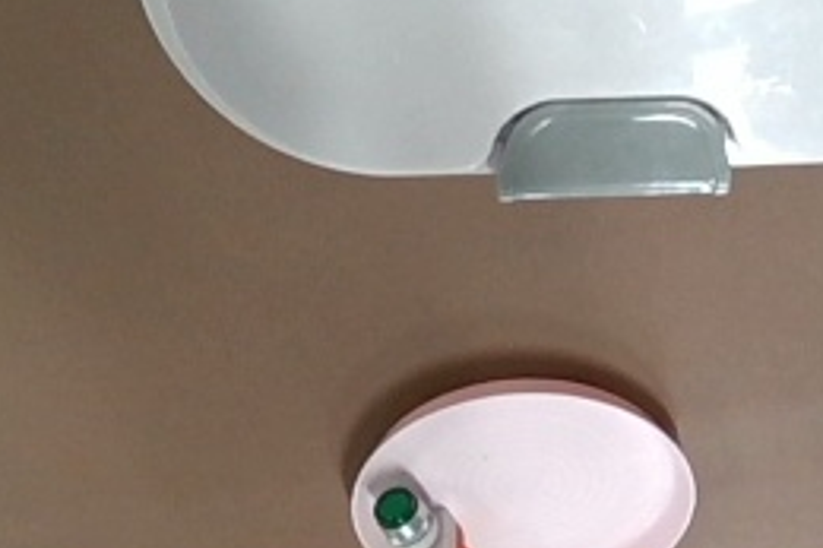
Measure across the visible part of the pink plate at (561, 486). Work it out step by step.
True size ≈ 18.1 cm
Edges: (352, 494), (694, 494)
Size in the image = 694 − 352 = 342 px
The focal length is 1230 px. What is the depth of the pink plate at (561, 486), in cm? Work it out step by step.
Distance from the camera = focal length × true size / size in the image = 1230 × 18.1 / 342 = 65.1 cm
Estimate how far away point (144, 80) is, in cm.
47.6
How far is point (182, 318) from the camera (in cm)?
56.6
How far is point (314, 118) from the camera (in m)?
0.317
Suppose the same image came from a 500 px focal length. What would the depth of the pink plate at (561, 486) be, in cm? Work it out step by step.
Distance from the camera = focal length × true size / size in the image = 500 × 18.1 / 342 = 26.5 cm
